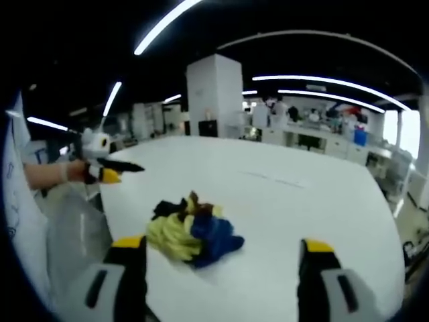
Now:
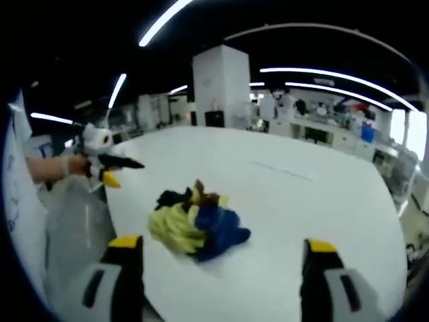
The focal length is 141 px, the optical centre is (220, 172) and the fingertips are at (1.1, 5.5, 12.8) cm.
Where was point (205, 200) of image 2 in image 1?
[200, 210]
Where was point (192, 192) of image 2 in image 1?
[187, 203]
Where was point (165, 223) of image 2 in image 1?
[163, 233]
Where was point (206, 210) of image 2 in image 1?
[201, 220]
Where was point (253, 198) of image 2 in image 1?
[246, 207]
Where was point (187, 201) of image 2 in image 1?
[182, 211]
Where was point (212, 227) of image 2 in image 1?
[207, 236]
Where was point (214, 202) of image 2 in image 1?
[208, 211]
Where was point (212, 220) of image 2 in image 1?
[207, 229]
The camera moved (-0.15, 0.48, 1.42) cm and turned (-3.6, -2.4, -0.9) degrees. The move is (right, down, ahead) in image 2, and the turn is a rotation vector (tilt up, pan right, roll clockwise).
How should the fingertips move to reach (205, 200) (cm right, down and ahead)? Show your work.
Same point in image 1: (200, 210)
Lens distortion: small
Without the rotation = (200, 210) rotated by (3.6, 2.4, 0.9) degrees = (206, 200)
Disparity in x = 206 - 205 = 1 px, too small to triangulate
Depth ~ 26.8 cm
Right of the camera = (x - centre x) * depth / focal length = (205 - 220) * 26.8 / 141 = -2.9 cm
Down from the camera = (y - centre y) * depth / focal length = (200 - 172) * 26.8 / 141 = 5.3 cm
Offset = (right, down, depth) - fingertips = (-2.9, 5.3, 26.8) - (1.1, 5.5, 12.8) = (-4.0, -0.2, 14.0) cm
If I closed now, would that point be between the fingertips? no
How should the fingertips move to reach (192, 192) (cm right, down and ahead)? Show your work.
Same point in image 1: (187, 203)
Lens distortion: small
Without the rotation = (187, 203) rotated by (3.6, 2.4, 0.9) degrees = (193, 193)
Disparity in x = 193 - 192 = 1 px, too small to triangulate
Depth ~ 28.2 cm
Right of the camera = (x - centre x) * depth / focal length = (192 - 220) * 28.2 / 141 = -5.6 cm
Down from the camera = (y - centre y) * depth / focal length = (192 - 172) * 28.2 / 141 = 4.0 cm
Offset = (right, down, depth) - fingertips = (-5.6, 4.0, 28.2) - (1.1, 5.5, 12.8) = (-6.7, -1.5, 15.4) cm
If I closed now, would that point be between the fingertips? no
